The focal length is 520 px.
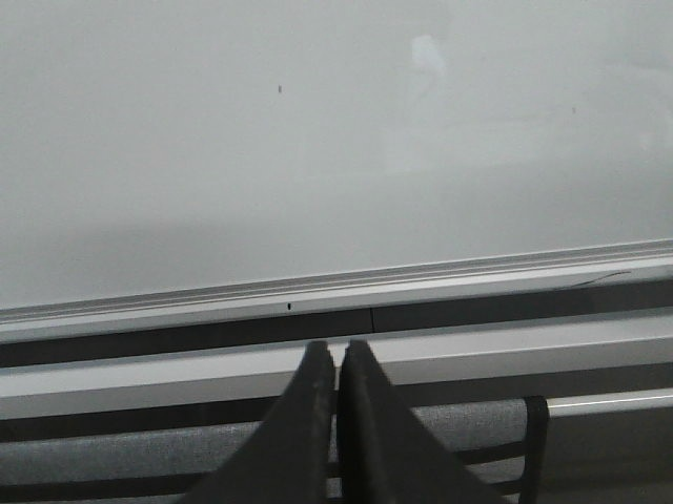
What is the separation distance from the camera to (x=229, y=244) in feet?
0.705

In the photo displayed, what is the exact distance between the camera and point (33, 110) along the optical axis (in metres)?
0.180

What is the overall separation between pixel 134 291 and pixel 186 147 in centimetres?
7.9

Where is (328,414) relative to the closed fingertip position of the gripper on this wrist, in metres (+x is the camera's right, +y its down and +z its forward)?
(-0.001, -0.004, -0.034)

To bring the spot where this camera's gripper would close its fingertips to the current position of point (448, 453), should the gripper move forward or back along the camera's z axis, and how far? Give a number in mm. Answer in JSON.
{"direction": "back", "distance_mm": 44}

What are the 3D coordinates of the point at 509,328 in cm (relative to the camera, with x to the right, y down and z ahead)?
(8.4, 4.7, 25.4)

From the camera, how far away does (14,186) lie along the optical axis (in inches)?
7.76

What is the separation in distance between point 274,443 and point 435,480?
0.022m

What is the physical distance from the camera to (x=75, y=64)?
171mm

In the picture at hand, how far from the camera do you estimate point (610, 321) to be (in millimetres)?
247

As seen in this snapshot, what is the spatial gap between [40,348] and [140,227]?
0.094 m

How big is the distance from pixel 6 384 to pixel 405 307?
7.97 inches

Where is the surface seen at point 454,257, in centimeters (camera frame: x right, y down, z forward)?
(5.0, 1.1, 22.1)

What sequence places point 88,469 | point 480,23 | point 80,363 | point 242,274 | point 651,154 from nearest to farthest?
point 480,23 < point 651,154 < point 242,274 < point 80,363 < point 88,469

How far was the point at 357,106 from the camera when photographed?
0.592 ft

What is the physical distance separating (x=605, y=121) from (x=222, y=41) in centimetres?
13.5

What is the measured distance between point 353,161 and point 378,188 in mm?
15

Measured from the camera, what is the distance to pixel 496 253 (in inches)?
8.65

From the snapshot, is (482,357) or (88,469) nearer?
(482,357)

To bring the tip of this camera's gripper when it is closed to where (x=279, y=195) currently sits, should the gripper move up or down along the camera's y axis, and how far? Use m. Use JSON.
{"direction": "up", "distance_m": 0.047}

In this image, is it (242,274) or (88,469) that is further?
(88,469)

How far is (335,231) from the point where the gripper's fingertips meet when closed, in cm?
10.1

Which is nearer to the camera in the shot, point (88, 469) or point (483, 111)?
point (483, 111)

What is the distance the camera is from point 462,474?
2.65 inches

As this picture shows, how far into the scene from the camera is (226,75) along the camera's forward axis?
0.174 meters

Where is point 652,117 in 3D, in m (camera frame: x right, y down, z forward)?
(0.111, -0.040, 0.184)

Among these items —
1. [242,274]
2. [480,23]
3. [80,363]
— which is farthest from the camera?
[80,363]
